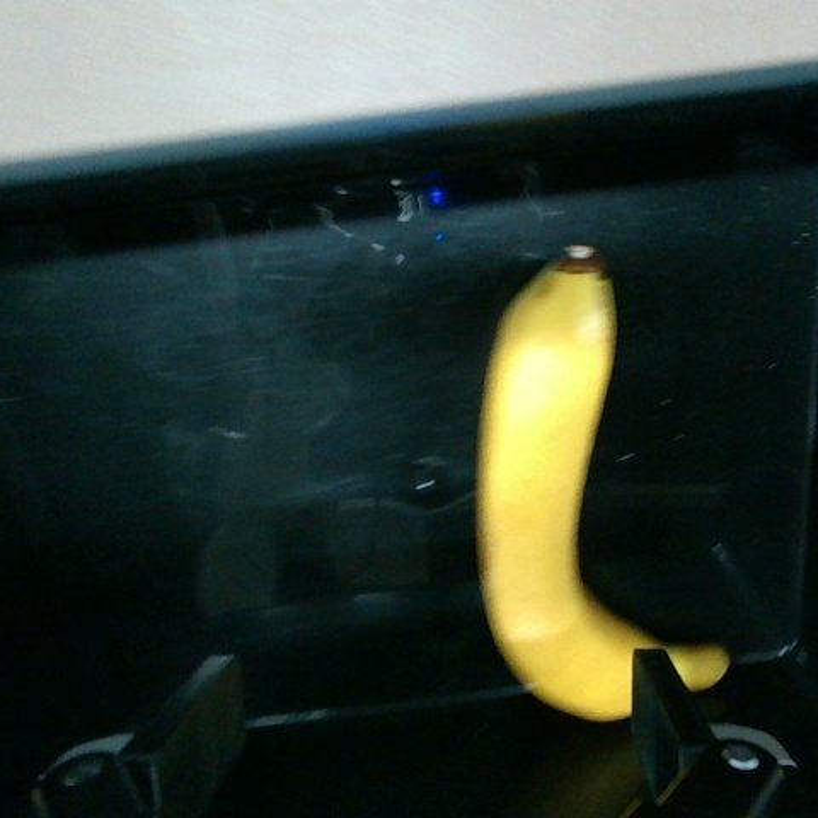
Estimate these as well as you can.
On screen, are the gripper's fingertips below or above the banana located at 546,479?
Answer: Below
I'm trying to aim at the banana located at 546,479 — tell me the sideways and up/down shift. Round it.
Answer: Right: 3 centimeters, up: 4 centimeters
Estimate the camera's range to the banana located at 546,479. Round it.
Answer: 22 centimeters
